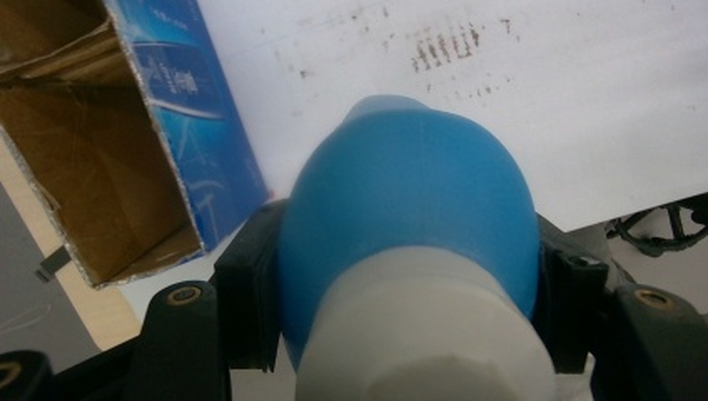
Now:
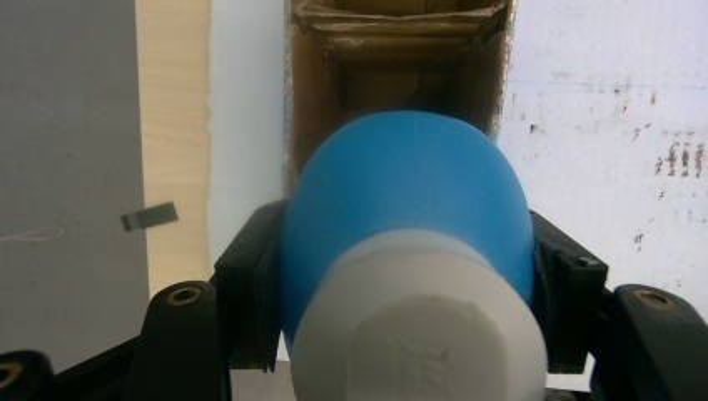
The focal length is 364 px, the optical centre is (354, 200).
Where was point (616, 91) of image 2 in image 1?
[354, 17]
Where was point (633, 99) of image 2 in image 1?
[370, 18]
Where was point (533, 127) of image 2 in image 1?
[303, 73]
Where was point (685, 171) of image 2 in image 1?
[437, 61]
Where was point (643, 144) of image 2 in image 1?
[395, 52]
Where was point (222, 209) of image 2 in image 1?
hidden
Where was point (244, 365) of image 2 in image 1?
on the gripper
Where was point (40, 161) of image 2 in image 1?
[0, 253]
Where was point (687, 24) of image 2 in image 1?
out of view
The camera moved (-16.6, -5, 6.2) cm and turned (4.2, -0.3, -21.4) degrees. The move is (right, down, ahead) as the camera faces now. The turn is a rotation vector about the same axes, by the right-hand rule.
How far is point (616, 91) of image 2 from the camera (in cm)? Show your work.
Match in image 1: (354, 17)
Lens distortion: small
Corrected for the turn = (354, 17) rotated by (-4.2, 0.3, 21.4) degrees = (416, 61)
Disparity in x = 416 − 616 = -200 px
Pixels from centre = 416 − 354 = 62 px
Depth = (focal length × move right − pixels from centre × move ahead) / disparity = (364 × (-16.6) − 62 × 6.2) / (-200) = (-6042.4 − 384.4) / (-200) = -6426.8 / (-200) = 32.1 cm
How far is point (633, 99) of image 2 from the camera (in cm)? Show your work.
Match in image 1: (370, 18)
Lens distortion: small
Corrected for the turn = (370, 18) rotated by (-4.2, 0.3, 21.4) degrees = (430, 67)
Disparity in x = 430 − 633 = -203 px
Pixels from centre = 430 − 354 = 76 px
Depth = (focal length × move right − pixels from centre × move ahead) / disparity = (364 × (-16.6) − 76 × 6.2) / (-203) = (-6042.4 − 471.2) / (-203) = -6513.6 / (-203) = 32.1 cm
